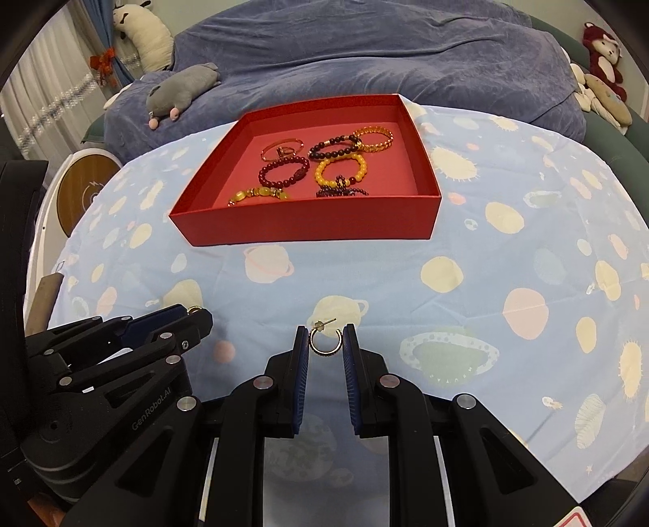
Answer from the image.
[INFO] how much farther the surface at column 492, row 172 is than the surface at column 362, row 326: 3 inches.
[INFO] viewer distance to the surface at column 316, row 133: 13 inches.
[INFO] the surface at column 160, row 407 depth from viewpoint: 3 inches.
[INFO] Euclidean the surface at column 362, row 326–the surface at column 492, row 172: 10 inches.
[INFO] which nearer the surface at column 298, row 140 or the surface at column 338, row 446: The surface at column 338, row 446.
